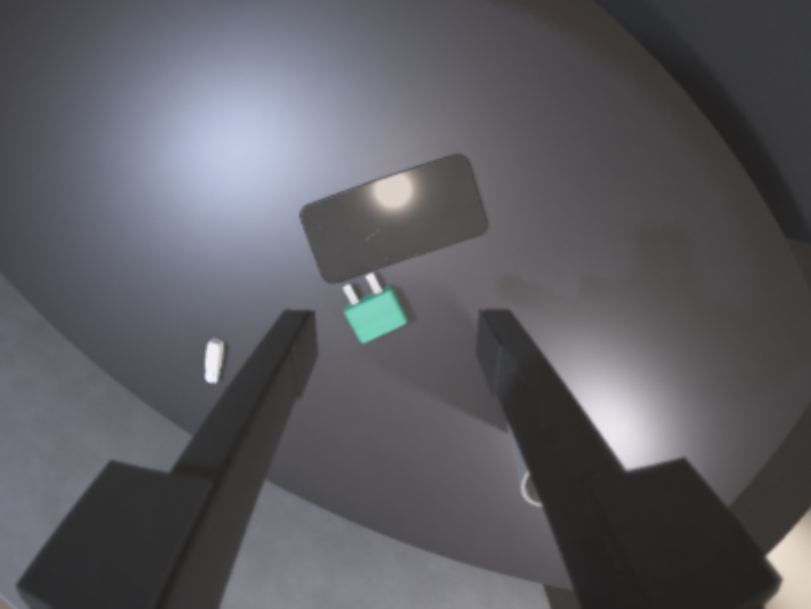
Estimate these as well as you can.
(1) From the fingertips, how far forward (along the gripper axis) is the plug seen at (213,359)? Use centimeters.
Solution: 19.7 centimeters
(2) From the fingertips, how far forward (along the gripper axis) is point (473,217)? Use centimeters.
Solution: 20.8 centimeters
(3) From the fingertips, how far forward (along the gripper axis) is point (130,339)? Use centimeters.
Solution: 21.0 centimeters
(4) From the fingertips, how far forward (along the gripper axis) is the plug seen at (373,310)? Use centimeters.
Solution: 19.3 centimeters
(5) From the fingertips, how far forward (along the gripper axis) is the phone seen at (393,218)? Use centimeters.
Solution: 20.8 centimeters
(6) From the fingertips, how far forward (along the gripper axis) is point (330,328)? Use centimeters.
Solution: 21.3 centimeters
